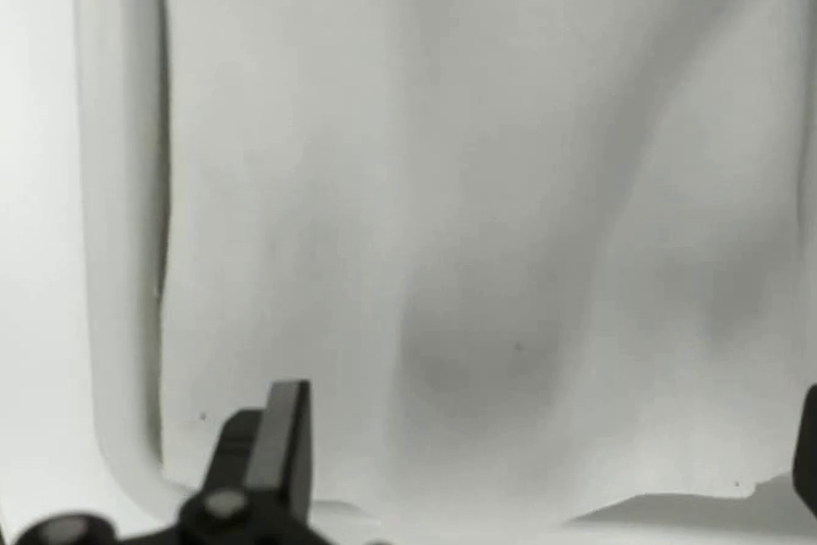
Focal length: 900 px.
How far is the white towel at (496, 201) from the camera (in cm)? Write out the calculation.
Physical size ≈ 14.0 cm
Edges: (170, 201), (798, 201)
Size in pixels = 798 - 170 = 628 px
Distance = focal length · physical size / size in pixels = 900 · 14.0 / 628 = 20.1 cm
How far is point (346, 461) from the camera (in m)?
0.21
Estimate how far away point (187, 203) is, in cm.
20.7
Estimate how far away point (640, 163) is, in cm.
18.8
